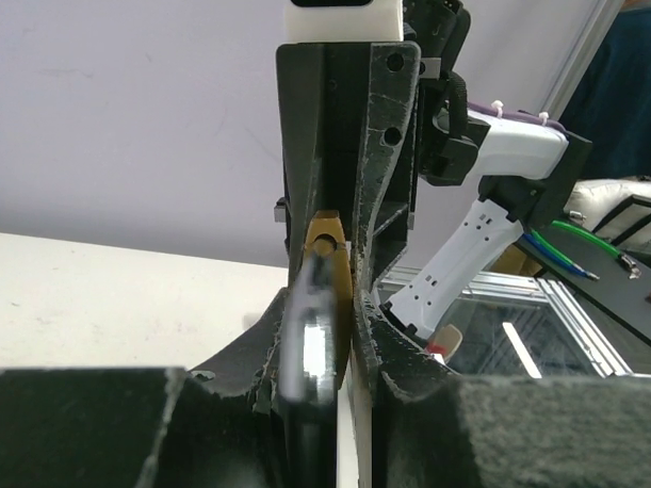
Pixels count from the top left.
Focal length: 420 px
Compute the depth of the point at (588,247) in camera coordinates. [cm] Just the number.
122.8
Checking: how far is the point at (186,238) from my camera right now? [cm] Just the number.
82.1
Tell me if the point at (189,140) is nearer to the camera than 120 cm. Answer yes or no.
yes
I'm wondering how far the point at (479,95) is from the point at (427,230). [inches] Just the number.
11.2
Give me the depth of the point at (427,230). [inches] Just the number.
34.0
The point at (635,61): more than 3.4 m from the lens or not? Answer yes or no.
no
